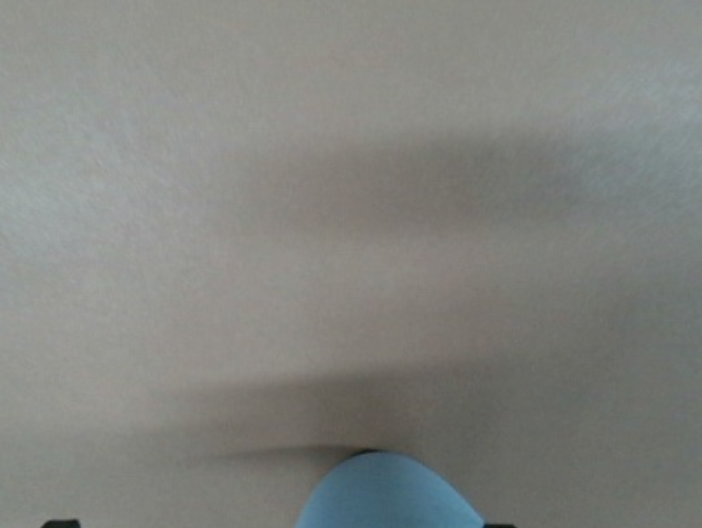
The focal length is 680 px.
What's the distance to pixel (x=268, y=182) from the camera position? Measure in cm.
23.0 centimeters
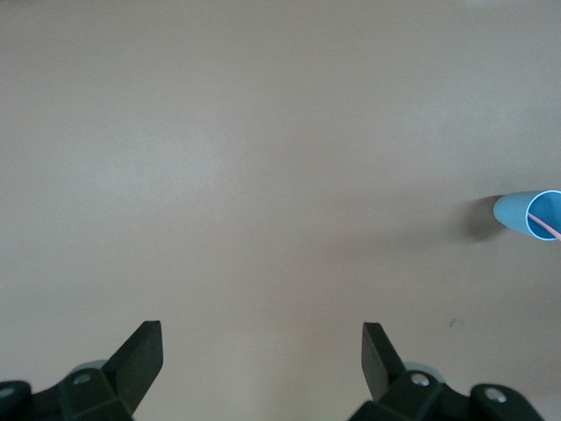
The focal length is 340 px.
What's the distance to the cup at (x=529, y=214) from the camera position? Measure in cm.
55.6 centimeters
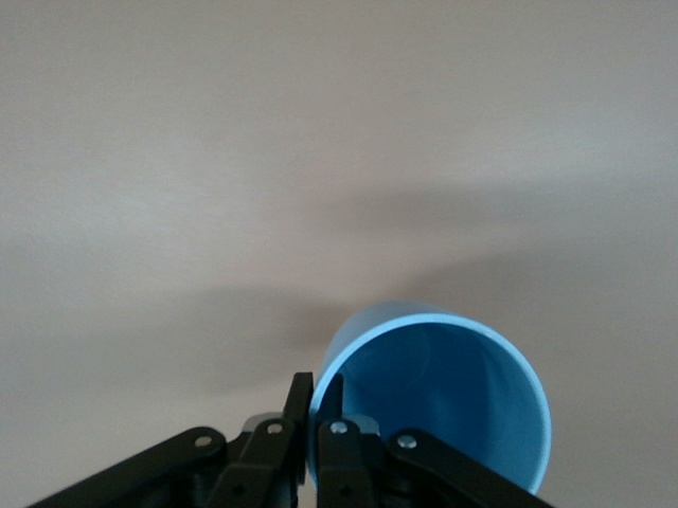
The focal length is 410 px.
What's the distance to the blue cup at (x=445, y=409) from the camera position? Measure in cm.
20.0 centimeters
